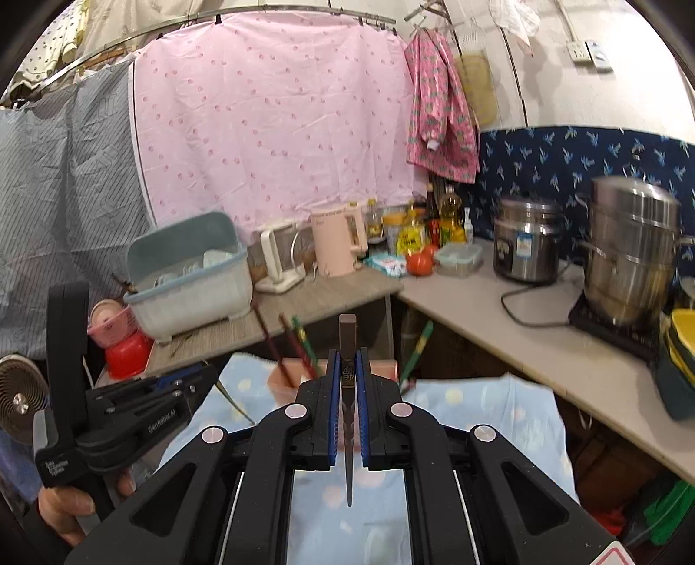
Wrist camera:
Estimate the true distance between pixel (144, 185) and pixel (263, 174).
~45.1 cm

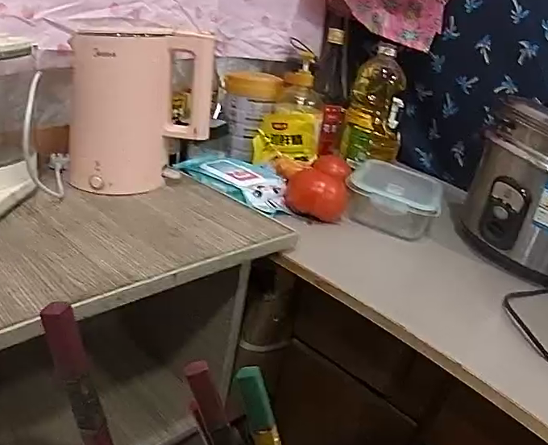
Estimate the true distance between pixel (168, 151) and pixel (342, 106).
~41.6 cm

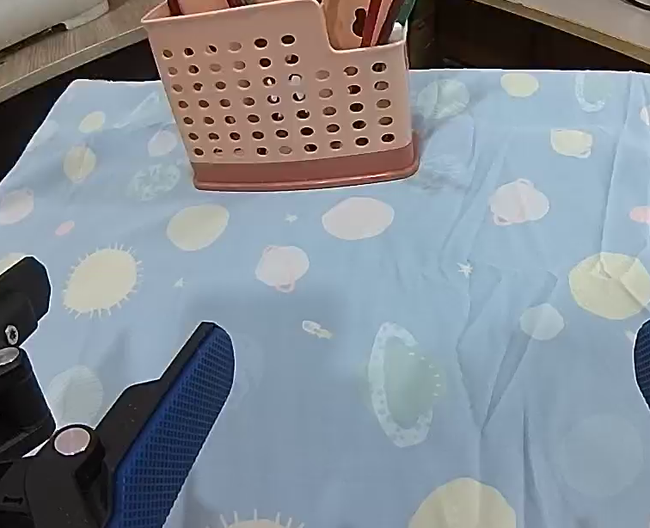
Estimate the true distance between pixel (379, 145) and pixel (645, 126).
~22.0 cm

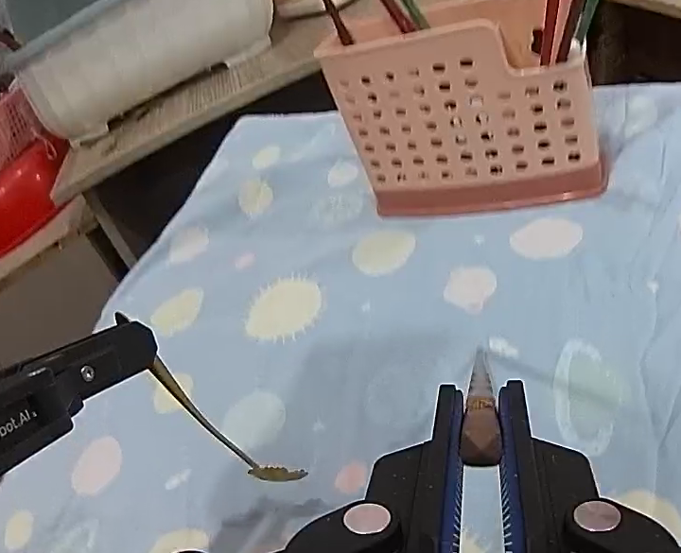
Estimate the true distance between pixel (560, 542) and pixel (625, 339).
~24.9 cm

